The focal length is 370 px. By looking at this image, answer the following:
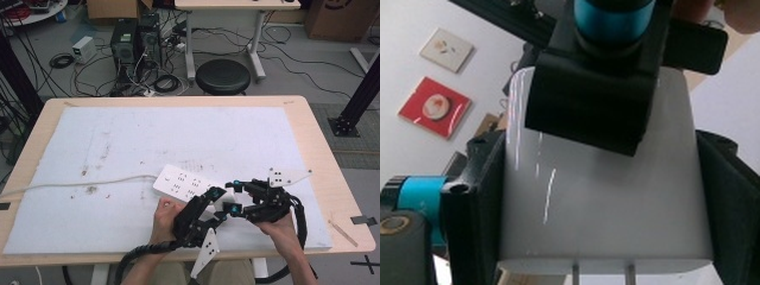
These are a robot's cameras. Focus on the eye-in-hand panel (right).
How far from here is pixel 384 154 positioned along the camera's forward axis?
121.40 inches

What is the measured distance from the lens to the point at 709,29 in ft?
0.453

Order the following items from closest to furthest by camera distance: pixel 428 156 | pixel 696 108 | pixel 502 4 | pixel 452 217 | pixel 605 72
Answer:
pixel 452 217, pixel 605 72, pixel 696 108, pixel 502 4, pixel 428 156

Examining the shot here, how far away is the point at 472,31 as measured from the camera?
364.0 centimetres

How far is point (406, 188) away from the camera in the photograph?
0.242ft

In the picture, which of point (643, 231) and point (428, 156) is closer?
point (643, 231)

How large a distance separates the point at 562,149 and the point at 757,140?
21.9 cm

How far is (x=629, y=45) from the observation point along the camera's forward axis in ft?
0.300

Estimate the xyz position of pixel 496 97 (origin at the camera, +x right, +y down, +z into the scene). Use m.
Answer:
(-0.692, -0.415, 3.512)

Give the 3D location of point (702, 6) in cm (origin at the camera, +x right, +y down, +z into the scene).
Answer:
(5.0, -5.2, 14.2)

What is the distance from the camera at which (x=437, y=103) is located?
3.345m

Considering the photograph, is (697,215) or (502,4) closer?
(697,215)

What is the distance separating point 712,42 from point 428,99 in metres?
3.475

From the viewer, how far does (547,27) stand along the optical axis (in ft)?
4.619

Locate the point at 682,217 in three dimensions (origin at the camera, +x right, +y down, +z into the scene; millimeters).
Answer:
(25, 17, 83)

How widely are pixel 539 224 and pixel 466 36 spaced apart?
3.809m

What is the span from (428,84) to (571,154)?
3.567m

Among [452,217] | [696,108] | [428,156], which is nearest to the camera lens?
[452,217]

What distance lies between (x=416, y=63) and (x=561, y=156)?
3.672 m

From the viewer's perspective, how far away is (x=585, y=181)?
3.26 inches

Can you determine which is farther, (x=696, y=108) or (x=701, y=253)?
(x=696, y=108)

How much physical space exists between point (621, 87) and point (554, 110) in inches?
0.69

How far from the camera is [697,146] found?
0.092m
